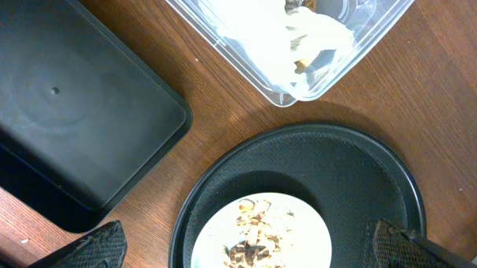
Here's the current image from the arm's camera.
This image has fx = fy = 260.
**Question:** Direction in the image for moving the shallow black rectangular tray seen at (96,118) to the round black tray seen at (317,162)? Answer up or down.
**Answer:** down

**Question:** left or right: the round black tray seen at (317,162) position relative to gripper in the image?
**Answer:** right

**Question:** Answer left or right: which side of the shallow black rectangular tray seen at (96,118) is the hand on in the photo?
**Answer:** right

